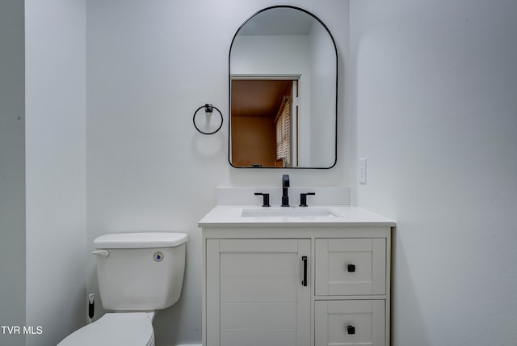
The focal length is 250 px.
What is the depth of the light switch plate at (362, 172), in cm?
133.8
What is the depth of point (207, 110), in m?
1.470
